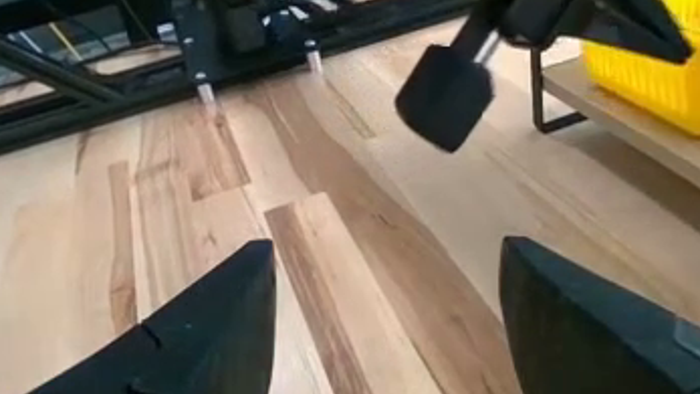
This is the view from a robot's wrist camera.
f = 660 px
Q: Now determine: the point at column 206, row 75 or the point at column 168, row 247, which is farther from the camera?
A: the point at column 206, row 75
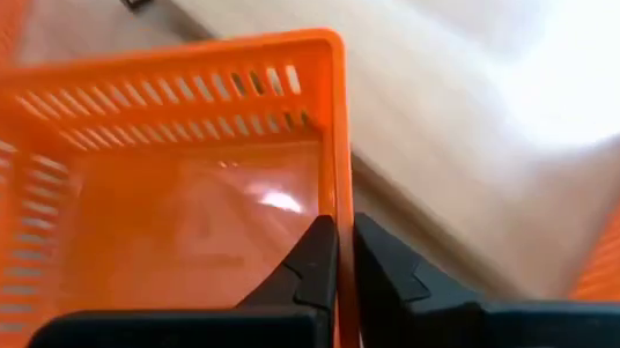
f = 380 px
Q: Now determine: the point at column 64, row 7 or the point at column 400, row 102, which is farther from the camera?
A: the point at column 64, row 7
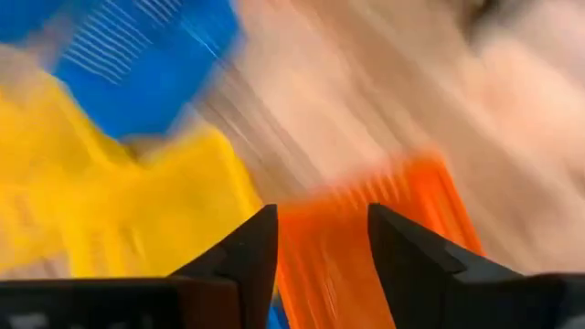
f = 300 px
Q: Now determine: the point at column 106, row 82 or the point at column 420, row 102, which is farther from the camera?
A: the point at column 106, row 82
